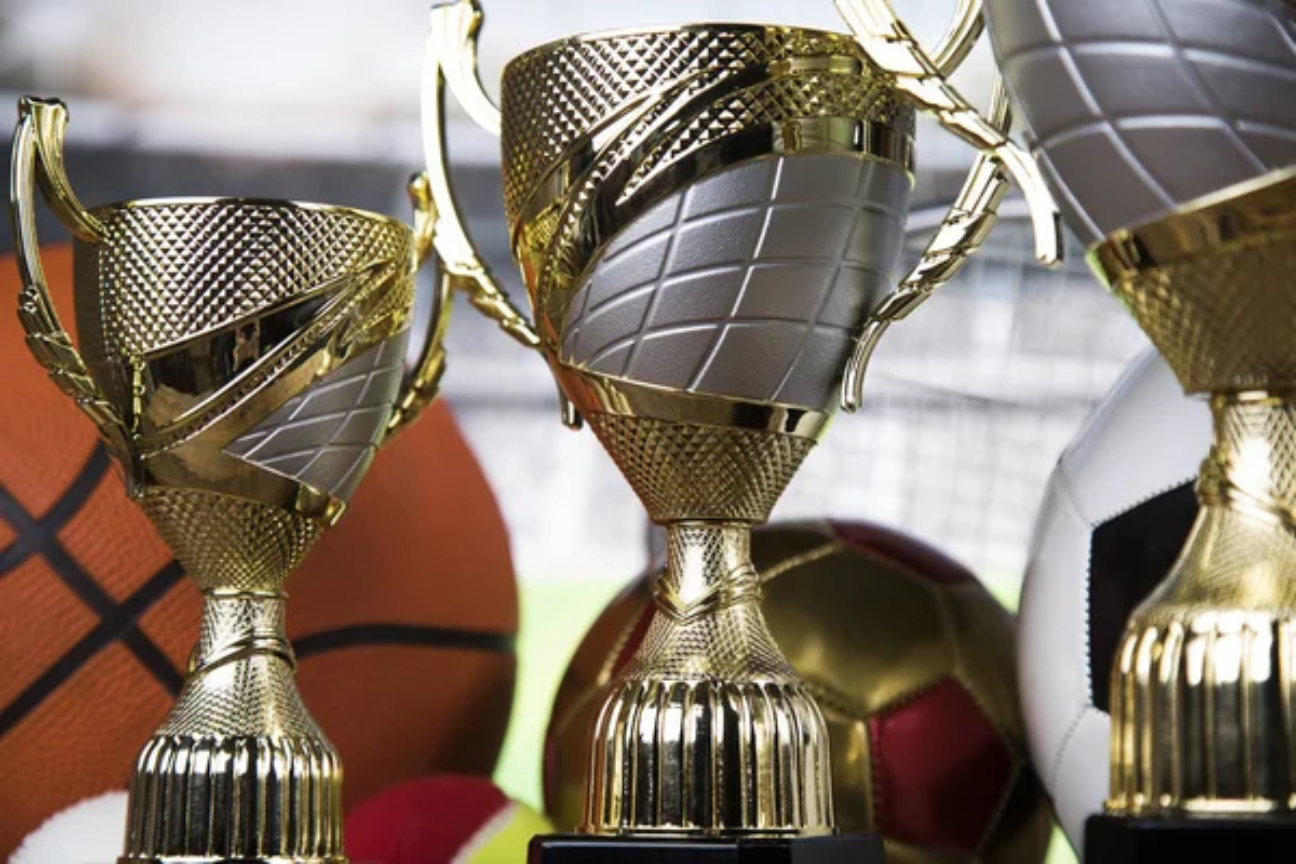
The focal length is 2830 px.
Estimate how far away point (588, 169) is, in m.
0.90
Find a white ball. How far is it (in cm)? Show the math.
Location: (1100, 573)
Endpoints: (1074, 845), (1156, 357)
Size in pixels = sqrt((1156 - 1074)^2 + (845 - 357)^2) = 495 px
True size: about 17.7 cm
Depth = focal length * true size / size in pixels = 2830 * 17.7 / 495 = 101.2 cm
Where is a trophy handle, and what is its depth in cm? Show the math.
Location: (27, 253)
Endpoints: (27, 98), (122, 452)
Size in pixels = sqrt((122 - 27)^2 + (452 - 98)^2) = 367 px
True size: about 13.1 cm
Depth = focal length * true size / size in pixels = 2830 * 13.1 / 367 = 101.0 cm
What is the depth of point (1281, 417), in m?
0.74
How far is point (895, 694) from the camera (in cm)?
107.6
